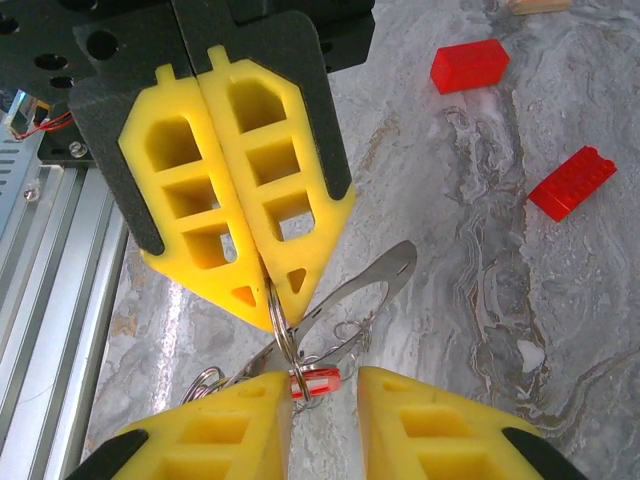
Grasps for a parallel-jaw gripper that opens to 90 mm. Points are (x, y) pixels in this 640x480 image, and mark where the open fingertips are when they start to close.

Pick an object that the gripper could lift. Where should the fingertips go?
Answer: [[423, 68], [507, 80]]

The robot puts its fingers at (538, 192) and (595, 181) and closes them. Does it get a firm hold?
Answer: No

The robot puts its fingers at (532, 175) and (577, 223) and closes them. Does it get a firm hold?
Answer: Yes

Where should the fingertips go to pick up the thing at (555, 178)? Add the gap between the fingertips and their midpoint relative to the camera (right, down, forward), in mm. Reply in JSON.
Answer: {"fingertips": [[541, 166], [595, 209]], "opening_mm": 54, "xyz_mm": [203, -44, 319]}

